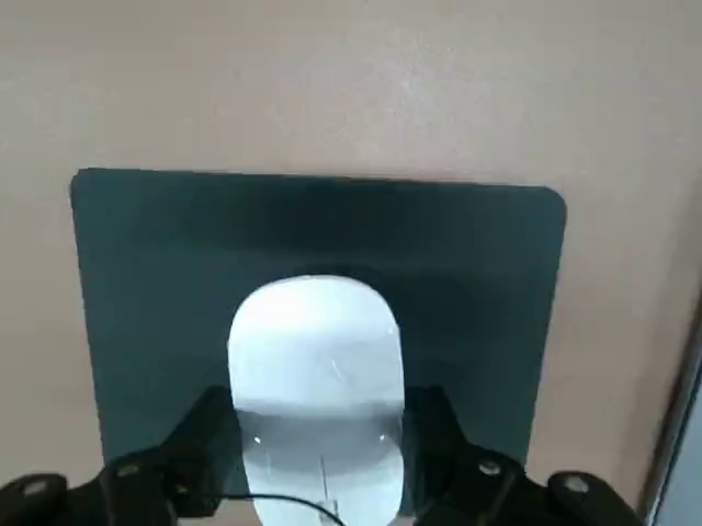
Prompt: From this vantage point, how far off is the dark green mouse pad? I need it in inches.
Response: 6.9 inches.

